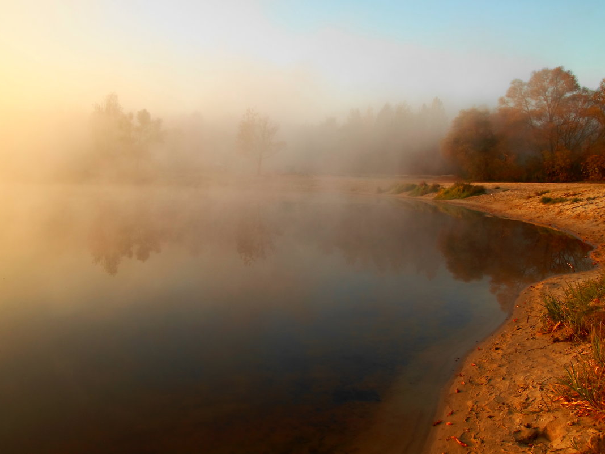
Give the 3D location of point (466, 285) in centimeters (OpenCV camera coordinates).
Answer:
(347, 123, 869)

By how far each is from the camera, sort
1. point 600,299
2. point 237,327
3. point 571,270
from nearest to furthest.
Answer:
point 600,299, point 237,327, point 571,270

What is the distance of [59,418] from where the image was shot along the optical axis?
421 cm

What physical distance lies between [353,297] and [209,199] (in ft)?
80.9

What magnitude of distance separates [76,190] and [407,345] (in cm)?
3759

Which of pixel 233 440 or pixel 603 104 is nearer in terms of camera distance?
pixel 233 440

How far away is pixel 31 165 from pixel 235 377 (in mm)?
59770

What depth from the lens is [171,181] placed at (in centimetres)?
5050

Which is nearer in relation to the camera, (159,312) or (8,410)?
(8,410)

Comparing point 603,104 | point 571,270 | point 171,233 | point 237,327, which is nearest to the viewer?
point 237,327

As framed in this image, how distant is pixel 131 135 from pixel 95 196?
26470 millimetres

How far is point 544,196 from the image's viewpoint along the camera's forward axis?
21.0 m

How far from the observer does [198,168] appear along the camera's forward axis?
60.9m

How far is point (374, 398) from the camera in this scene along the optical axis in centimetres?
444

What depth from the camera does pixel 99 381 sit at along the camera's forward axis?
16.0ft

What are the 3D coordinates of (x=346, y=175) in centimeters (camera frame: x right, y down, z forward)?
(629, -737, 5941)

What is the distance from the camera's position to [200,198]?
3194cm

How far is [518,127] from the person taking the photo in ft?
128

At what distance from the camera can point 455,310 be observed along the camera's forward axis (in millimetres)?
7082

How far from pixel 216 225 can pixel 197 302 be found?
371 inches

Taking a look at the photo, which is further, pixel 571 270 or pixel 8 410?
pixel 571 270

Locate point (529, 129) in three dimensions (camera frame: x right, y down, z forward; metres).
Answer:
(21.79, -9.33, 39.15)

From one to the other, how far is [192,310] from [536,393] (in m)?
5.15
